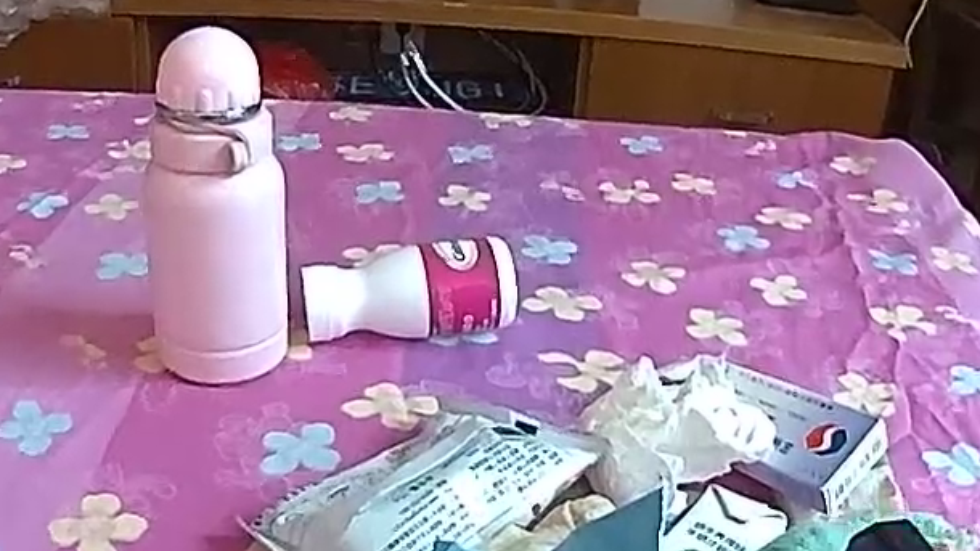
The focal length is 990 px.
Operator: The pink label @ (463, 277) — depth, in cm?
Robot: 50.2 centimeters.
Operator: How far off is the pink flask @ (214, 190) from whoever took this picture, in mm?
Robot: 433 millimeters.
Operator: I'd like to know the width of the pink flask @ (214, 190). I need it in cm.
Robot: 6.5 centimeters.
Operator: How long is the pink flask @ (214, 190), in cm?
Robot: 17.0 centimeters.
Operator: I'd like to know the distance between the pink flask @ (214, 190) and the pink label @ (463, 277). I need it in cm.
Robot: 13.9 centimeters.
